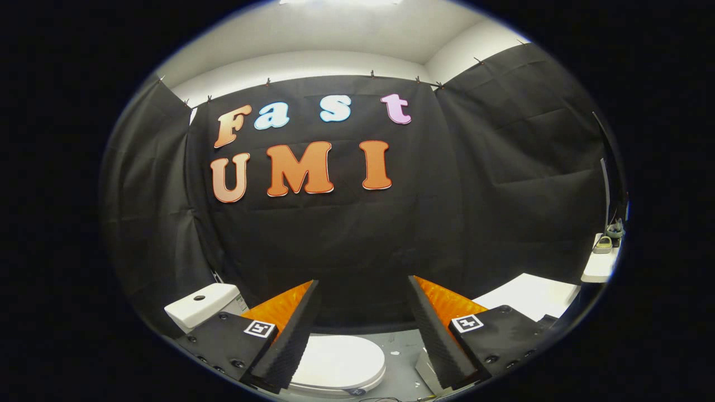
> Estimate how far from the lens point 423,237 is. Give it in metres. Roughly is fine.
Point 423,237 sits about 1.07 meters away.
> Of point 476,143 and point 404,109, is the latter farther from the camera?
yep
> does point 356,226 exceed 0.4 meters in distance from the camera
yep
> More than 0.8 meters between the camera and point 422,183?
yep
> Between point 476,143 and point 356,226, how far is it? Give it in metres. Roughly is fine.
I'd say 0.97 meters.
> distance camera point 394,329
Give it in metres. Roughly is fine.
Roughly 1.04 meters.
